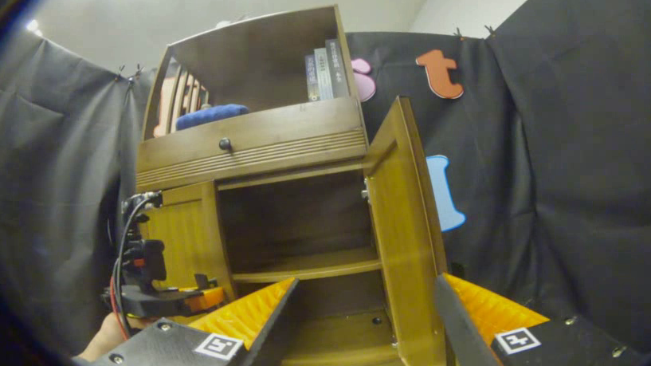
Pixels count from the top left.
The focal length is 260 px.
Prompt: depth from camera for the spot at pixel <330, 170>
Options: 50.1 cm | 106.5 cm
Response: 50.1 cm

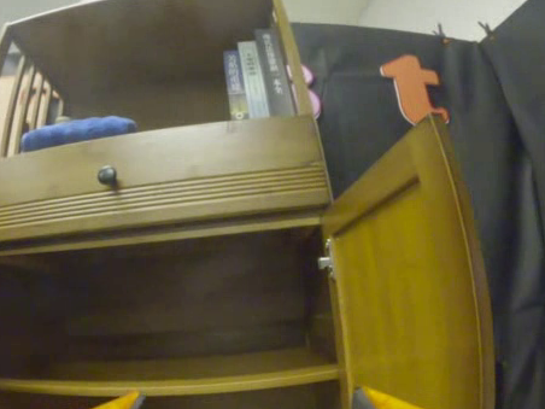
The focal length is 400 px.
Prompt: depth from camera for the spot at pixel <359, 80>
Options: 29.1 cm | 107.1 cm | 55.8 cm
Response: 107.1 cm

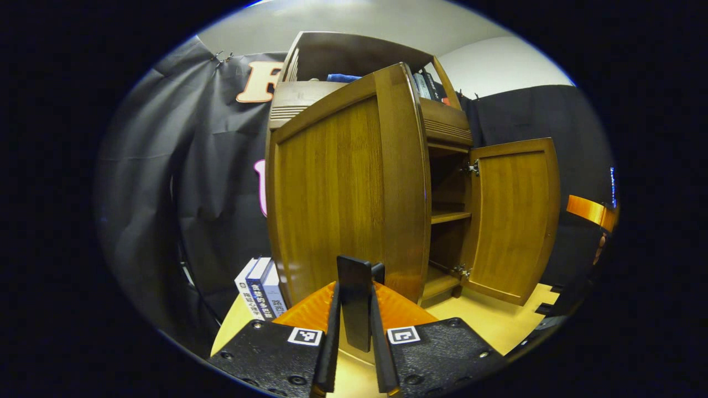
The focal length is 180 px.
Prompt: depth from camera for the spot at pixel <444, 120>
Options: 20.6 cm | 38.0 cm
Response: 38.0 cm

